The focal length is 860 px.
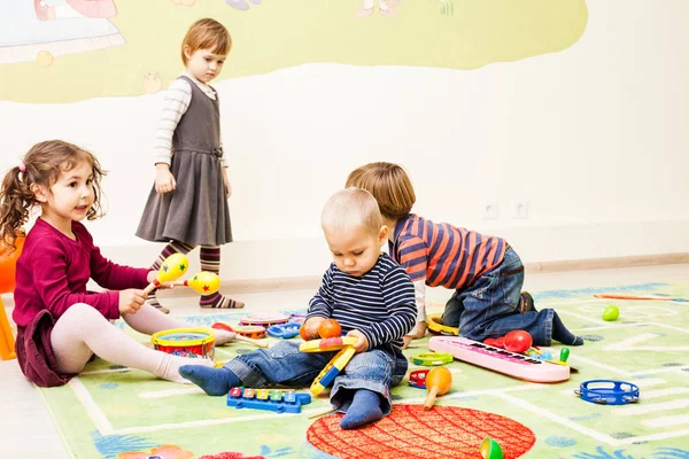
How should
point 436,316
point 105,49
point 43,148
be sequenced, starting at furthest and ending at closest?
point 105,49, point 436,316, point 43,148

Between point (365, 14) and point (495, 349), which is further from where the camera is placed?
point (365, 14)

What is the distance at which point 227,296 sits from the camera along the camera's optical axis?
3.29 meters

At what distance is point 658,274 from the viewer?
12.3 feet

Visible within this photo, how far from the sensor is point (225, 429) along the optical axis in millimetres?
1586

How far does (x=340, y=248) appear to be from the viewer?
5.86 ft

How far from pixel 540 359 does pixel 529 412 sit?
0.40 metres

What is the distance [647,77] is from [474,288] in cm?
232

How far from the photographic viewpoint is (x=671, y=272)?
382 centimetres

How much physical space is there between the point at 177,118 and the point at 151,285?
3.23ft

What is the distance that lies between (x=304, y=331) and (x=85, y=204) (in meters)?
0.62

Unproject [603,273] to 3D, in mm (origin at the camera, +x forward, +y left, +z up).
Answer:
(3807, -1153, -197)

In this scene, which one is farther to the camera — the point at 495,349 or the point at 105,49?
the point at 105,49

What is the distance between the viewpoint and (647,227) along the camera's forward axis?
4.16 metres

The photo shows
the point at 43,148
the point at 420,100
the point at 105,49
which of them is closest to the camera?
the point at 43,148

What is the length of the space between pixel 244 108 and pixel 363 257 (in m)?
1.74

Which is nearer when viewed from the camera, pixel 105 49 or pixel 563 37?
pixel 105 49

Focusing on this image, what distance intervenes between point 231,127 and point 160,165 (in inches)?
23.0

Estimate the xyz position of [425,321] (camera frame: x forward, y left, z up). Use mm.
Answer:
(2428, -230, -262)

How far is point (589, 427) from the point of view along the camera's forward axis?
158cm

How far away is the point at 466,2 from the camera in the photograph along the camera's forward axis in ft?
12.3

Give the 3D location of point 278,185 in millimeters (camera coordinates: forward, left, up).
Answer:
(3492, 270, 181)

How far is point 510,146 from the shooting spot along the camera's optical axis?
3.91 m
